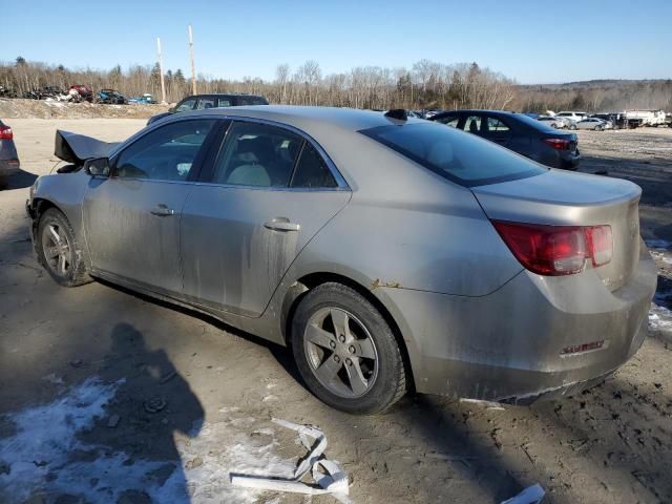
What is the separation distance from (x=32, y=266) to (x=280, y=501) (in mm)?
4236

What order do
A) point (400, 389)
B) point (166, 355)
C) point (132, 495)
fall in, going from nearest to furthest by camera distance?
point (132, 495) < point (400, 389) < point (166, 355)

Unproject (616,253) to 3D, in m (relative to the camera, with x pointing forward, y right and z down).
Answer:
(2.51, 1.31, 0.01)

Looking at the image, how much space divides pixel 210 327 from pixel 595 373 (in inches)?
102

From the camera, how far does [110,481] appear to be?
2.35 m

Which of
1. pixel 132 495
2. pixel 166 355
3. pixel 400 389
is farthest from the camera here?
pixel 166 355

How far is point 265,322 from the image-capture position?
314cm

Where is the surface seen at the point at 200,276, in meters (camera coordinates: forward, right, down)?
(3.37, -0.86, 0.16)

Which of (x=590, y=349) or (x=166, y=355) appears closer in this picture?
(x=590, y=349)

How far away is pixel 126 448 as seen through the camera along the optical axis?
2572 millimetres

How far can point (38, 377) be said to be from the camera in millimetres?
3248

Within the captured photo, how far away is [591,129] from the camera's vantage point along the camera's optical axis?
47312 mm

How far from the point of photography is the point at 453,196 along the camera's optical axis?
251 centimetres

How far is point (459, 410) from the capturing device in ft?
9.70

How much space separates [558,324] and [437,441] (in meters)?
0.87

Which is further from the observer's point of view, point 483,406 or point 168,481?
point 483,406

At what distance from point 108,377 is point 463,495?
2150mm

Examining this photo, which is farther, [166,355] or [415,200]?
[166,355]

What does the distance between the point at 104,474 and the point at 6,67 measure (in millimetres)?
87881

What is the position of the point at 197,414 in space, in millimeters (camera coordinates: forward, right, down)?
(2875, -741, 871)

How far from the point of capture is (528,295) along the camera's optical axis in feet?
7.46

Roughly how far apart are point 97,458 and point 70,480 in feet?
0.52

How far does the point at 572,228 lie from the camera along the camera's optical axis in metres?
2.29
